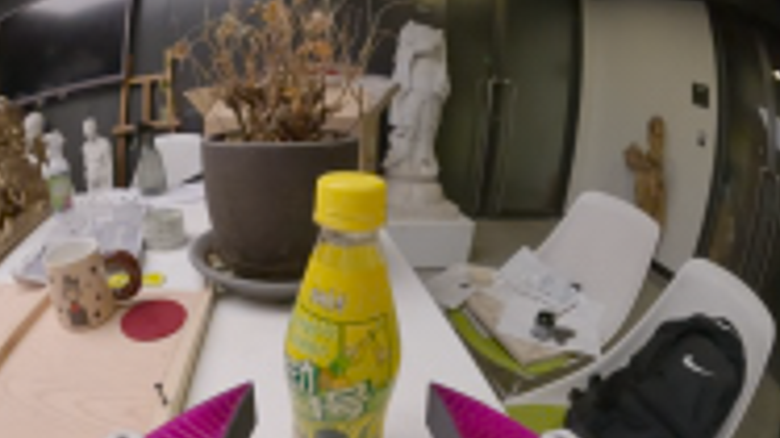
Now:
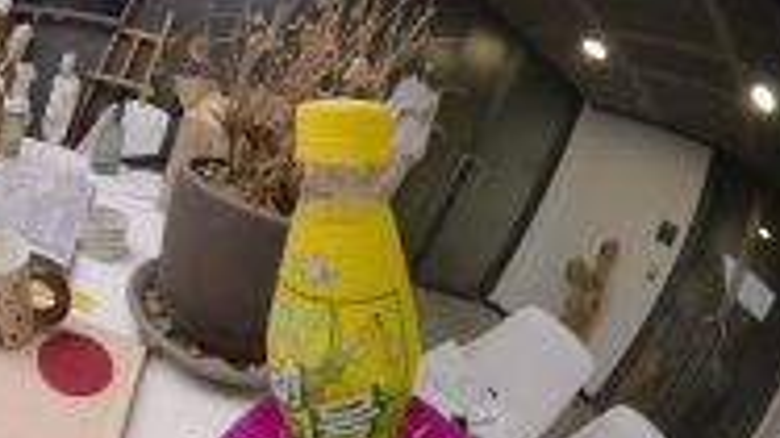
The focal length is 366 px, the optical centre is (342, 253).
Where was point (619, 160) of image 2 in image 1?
[633, 38]
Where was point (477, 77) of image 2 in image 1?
[472, 2]
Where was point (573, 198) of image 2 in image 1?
[607, 87]
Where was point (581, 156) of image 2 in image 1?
[599, 45]
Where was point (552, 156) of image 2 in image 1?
[573, 54]
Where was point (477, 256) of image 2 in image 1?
[540, 172]
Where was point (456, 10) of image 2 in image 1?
out of view
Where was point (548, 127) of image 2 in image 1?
[558, 27]
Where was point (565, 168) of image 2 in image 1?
[590, 62]
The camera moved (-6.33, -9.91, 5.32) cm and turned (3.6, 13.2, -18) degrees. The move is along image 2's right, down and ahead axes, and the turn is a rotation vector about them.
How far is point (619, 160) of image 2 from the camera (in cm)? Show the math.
In image 1: (633, 38)
Lens distortion: too large to triangulate
Depth ≈ 280.2 cm
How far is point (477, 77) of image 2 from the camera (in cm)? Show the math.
In image 1: (472, 2)
Lens distortion: too large to triangulate
Depth ≈ 278.4 cm
